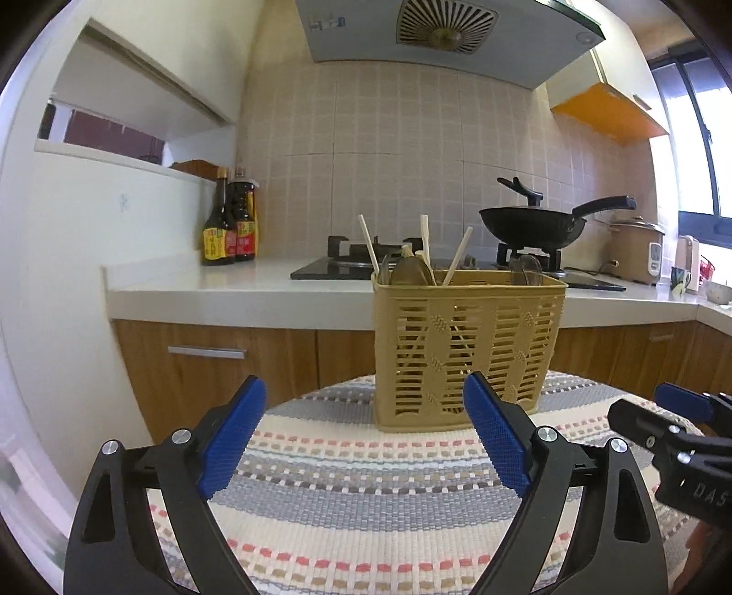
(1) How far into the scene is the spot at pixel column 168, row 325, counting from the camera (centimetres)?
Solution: 36.1 cm
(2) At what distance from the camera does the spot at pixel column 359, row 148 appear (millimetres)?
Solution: 847 mm
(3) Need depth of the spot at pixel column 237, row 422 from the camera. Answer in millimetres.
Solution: 82 mm
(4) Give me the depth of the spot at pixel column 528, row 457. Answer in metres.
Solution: 0.061 m
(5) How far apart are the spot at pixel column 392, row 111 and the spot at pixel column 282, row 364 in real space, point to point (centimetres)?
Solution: 89.3 cm
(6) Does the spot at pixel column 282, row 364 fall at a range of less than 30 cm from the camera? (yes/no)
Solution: no
